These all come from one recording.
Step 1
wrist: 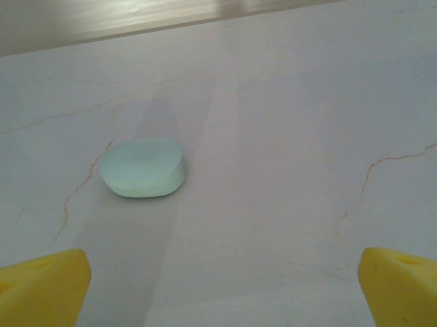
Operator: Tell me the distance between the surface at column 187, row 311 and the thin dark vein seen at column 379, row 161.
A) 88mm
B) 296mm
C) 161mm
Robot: C
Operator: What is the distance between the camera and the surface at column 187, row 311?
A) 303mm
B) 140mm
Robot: B
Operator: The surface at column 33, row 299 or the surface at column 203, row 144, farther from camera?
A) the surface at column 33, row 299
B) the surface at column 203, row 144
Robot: B
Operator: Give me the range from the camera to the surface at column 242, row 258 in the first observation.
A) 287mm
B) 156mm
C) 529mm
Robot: B
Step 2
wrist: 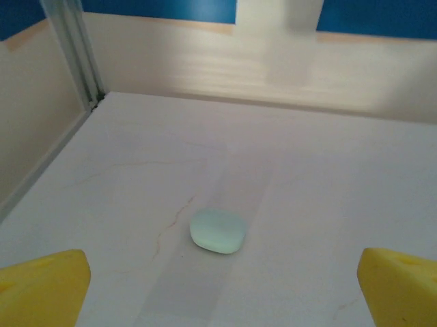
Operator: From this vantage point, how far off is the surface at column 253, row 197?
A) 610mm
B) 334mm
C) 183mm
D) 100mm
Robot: B
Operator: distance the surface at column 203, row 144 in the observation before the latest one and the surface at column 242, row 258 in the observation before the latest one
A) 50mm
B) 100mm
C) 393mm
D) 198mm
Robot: B
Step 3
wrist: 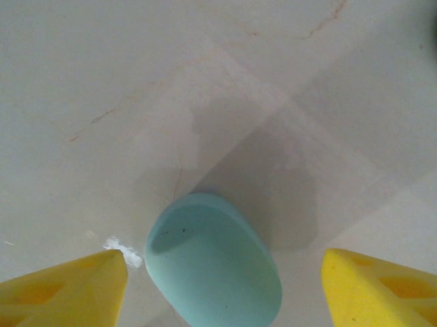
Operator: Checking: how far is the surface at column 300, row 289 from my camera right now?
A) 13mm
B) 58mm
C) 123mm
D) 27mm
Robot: C
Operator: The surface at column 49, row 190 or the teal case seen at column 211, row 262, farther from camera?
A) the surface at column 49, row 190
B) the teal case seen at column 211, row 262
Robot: A
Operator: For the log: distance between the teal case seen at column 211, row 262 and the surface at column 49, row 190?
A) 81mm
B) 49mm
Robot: A
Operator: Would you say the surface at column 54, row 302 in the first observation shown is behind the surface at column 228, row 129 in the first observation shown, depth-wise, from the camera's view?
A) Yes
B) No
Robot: B
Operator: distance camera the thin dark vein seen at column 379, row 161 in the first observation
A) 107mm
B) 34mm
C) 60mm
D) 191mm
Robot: D
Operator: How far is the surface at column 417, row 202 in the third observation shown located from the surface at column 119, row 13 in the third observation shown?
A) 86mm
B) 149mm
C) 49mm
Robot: B
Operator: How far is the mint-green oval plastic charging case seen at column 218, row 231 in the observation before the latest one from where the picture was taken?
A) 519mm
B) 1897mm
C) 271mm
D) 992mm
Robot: C
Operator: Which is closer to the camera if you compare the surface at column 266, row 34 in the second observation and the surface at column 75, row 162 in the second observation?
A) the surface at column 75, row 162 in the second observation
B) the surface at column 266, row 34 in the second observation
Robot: A
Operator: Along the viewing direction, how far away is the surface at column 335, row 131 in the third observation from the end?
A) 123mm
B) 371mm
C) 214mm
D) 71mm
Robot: C
